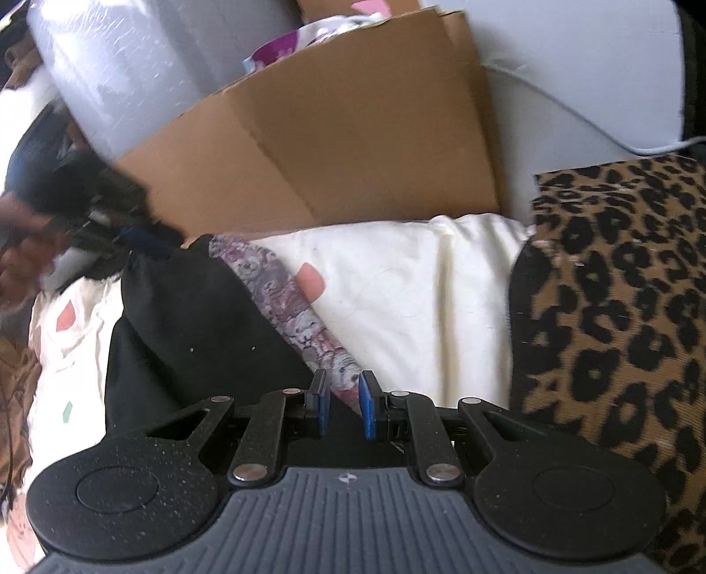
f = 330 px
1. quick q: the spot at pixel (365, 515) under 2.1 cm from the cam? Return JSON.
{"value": false}
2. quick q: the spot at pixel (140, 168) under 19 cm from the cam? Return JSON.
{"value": false}
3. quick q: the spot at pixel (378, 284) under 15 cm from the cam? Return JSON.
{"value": false}
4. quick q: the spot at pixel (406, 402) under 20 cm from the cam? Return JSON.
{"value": true}
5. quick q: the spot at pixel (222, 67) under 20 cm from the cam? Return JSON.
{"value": false}
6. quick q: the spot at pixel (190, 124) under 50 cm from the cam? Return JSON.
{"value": true}
